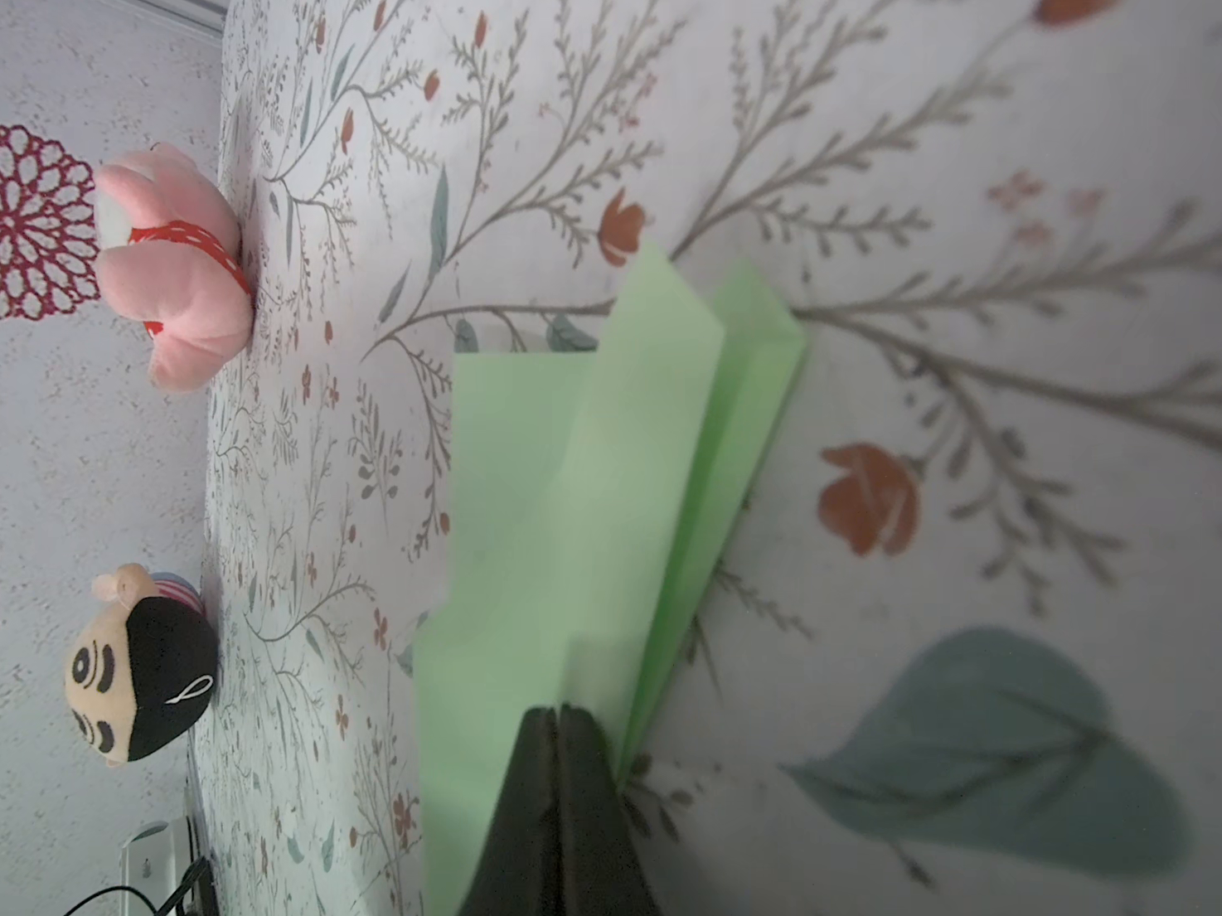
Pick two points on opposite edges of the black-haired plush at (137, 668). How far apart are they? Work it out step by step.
True size ≈ 10.6 cm
Opposite edges: (74, 646), (211, 695)
Size in the image = √((211 - 74)² + (695 - 646)²) = 145 px
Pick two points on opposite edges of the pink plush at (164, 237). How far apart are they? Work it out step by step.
True size ≈ 15.4 cm
Opposite edges: (145, 151), (197, 388)
Size in the image = √((197 - 145)² + (388 - 151)²) = 243 px
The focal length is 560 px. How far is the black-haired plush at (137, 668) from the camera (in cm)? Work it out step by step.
Depth = focal length × true size / size in the image = 560 × 10.6 / 145 = 40.9 cm
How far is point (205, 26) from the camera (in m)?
0.59
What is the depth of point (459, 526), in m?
0.13
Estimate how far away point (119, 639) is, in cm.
42.3
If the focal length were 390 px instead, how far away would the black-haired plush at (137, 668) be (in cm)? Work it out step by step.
Depth = focal length × true size / size in the image = 390 × 10.6 / 145 = 28.5 cm
